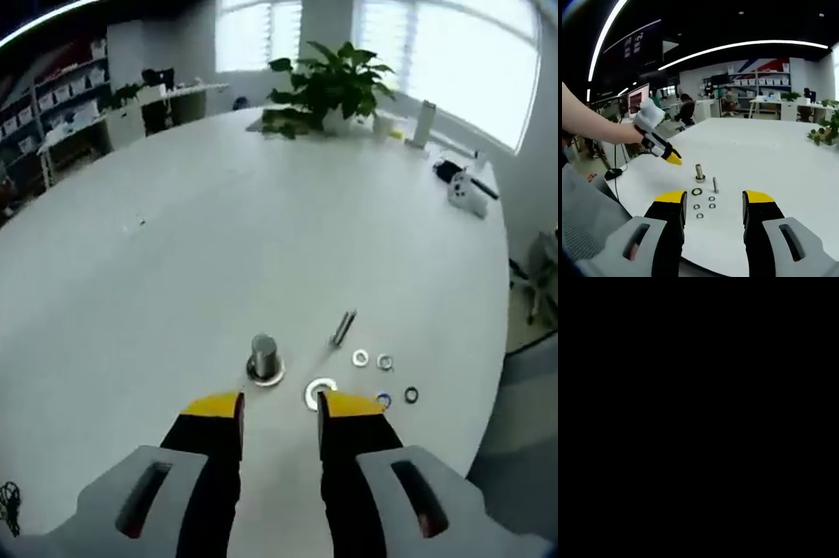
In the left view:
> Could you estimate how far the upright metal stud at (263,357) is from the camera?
Maybe 7.1 inches.
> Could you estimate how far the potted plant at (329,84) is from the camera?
Maybe 21.9 inches.
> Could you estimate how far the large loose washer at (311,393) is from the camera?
Maybe 8.5 inches.
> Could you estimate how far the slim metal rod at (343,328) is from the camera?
Maybe 8.9 inches.
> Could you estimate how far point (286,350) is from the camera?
Maybe 9.7 inches.
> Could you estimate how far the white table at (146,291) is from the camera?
Maybe 11.3 inches.
